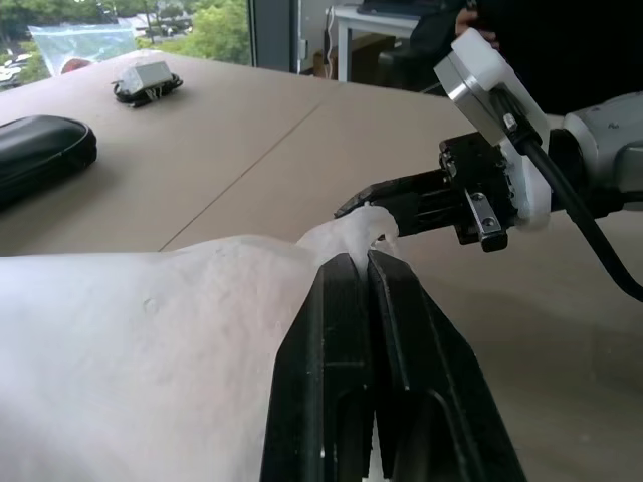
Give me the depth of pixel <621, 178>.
Roughly 19.3 centimeters.
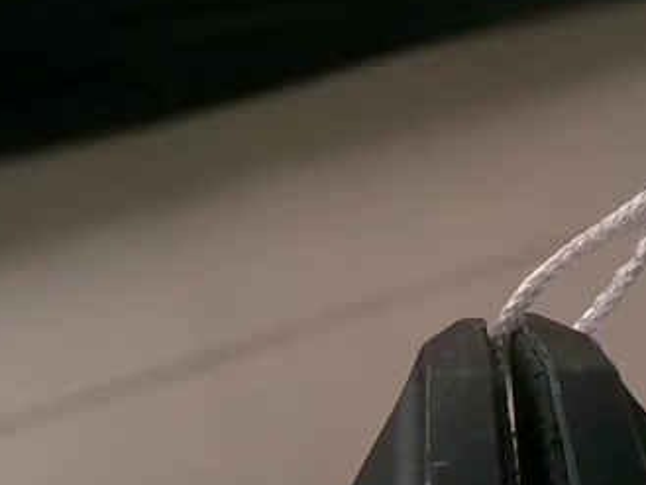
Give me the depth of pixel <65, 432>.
Roughly 16.0 centimeters.
